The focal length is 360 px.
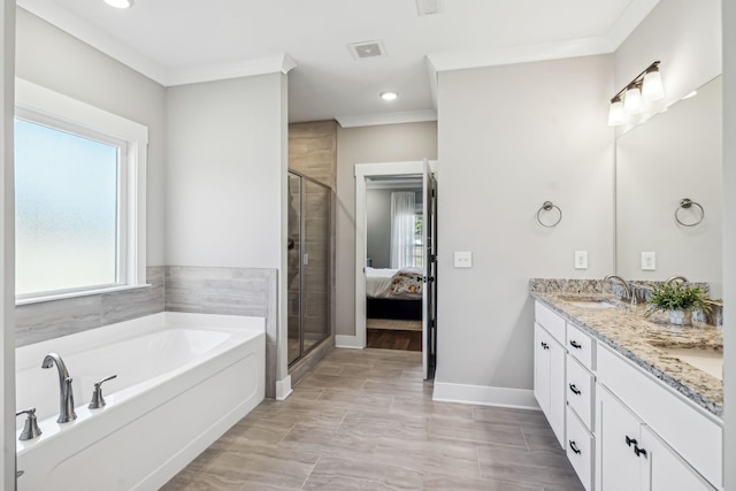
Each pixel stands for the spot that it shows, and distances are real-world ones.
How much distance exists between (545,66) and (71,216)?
348 centimetres

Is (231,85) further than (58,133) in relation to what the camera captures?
Yes

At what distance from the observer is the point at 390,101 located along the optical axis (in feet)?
12.0

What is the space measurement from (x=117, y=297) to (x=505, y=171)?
3.03m

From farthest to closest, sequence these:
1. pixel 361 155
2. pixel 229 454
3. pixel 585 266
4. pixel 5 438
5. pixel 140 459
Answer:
pixel 361 155 → pixel 585 266 → pixel 229 454 → pixel 140 459 → pixel 5 438

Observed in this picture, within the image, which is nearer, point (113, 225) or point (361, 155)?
point (113, 225)

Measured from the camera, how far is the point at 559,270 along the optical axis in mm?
2594

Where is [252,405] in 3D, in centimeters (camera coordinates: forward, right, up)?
(263, -85, -118)

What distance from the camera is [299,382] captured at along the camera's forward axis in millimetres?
3154

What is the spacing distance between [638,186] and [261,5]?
2592 mm

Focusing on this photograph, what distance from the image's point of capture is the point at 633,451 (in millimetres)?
1183

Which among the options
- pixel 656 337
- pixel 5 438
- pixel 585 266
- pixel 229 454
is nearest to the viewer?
pixel 5 438

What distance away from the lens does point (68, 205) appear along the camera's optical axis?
2367 mm

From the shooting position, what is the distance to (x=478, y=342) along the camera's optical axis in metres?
2.74

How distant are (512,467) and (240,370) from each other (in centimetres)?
181

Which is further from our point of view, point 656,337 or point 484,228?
point 484,228

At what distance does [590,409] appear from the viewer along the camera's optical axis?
155 cm

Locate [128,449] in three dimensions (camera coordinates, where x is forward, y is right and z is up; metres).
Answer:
(1.63, -1.09, -0.93)

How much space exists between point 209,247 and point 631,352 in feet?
9.30

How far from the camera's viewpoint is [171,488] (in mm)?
1791

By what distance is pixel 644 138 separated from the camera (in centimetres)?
217

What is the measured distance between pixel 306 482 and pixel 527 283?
195cm

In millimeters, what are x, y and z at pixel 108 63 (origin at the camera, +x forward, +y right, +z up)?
(2561, -1863, 1305)
